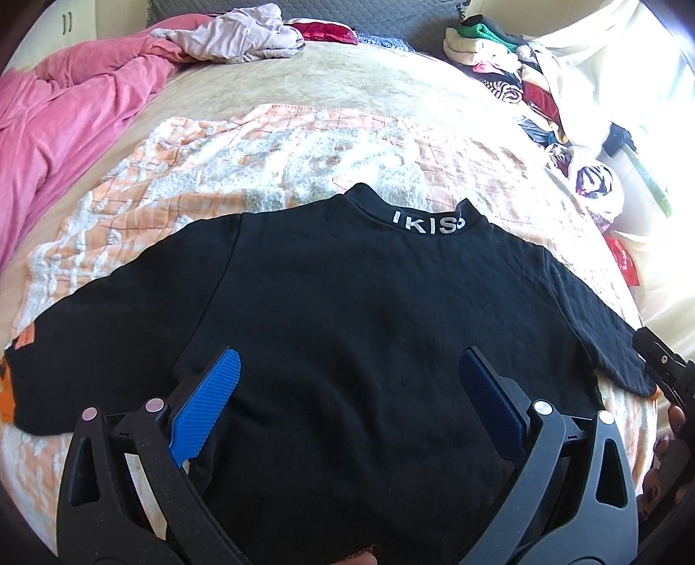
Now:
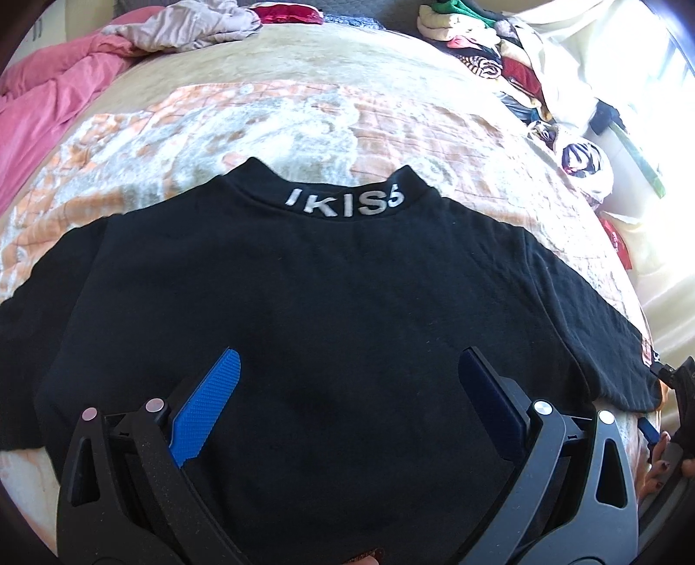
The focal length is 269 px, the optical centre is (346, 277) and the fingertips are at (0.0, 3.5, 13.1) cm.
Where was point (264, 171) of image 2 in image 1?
[373, 194]
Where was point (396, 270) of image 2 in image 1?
[465, 271]
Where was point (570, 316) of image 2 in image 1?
[576, 311]
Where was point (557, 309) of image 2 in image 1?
[566, 305]
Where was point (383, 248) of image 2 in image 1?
[456, 257]
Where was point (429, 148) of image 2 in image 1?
[474, 181]
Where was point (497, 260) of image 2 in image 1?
[525, 268]
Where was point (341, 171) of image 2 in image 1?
[419, 199]
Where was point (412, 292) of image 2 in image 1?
[475, 286]
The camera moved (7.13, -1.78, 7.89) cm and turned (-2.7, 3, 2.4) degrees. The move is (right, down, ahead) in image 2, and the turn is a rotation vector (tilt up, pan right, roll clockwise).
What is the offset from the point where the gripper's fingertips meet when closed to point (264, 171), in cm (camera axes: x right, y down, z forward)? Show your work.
In image 1: (373, 194)
Lens distortion: too large to triangulate
Depth ≈ 18.6 cm
Right of the camera ≈ -6.2 cm
Down from the camera ≈ -8.1 cm
Offset = (right, down, depth) - fingertips = (-6.2, -8.1, 18.6) - (0.0, 3.5, 13.1) = (-6.2, -11.6, 5.5) cm
Between the fingers? no
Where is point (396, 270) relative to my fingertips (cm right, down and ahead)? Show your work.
In image 1: (465, 271)
Lens distortion: too large to triangulate
Depth ≈ 17.3 cm
Right of the camera = (x - centre x) * depth / focal length = (396 - 346) * 17.3 / 269 = 3.2 cm
Down from the camera = (y - centre y) * depth / focal length = (270 - 277) * 17.3 / 269 = -0.5 cm
Offset = (right, down, depth) - fingertips = (3.2, -0.5, 17.3) - (0.0, 3.5, 13.1) = (3.2, -4.0, 4.2) cm
Between the fingers? no
